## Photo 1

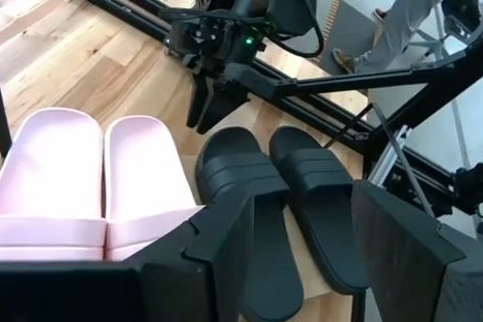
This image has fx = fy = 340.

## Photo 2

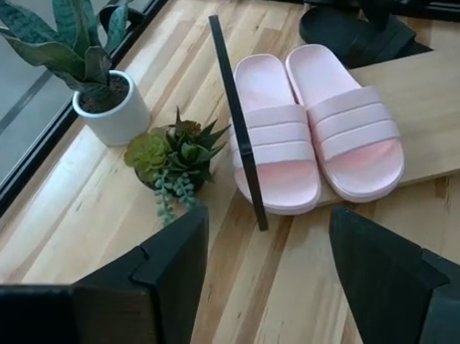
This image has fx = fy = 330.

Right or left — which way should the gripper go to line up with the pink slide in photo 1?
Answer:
left
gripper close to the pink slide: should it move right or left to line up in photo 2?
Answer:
right
